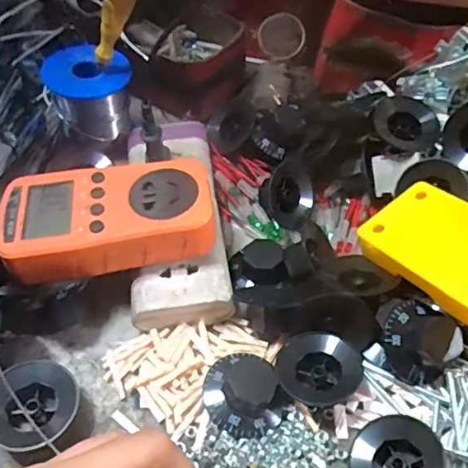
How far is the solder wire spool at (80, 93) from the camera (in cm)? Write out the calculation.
Edges: (89, 44), (89, 138)
Actual span ≈ 7.5 cm
Apparent span = 138 − 44 = 94 px
Focal length ≈ 520 px
Depth = focal length × actual span ÷ apparent span = 520 × 7.5 ÷ 94 = 41.5 cm
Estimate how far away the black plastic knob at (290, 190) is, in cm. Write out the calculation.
Edges: (290, 159), (290, 230)
Actual span ≈ 5.2 cm
Apparent span = 230 − 159 = 71 px
Depth = focal length × actual span ÷ apparent span = 520 × 5.2 ÷ 71 = 38.1 cm
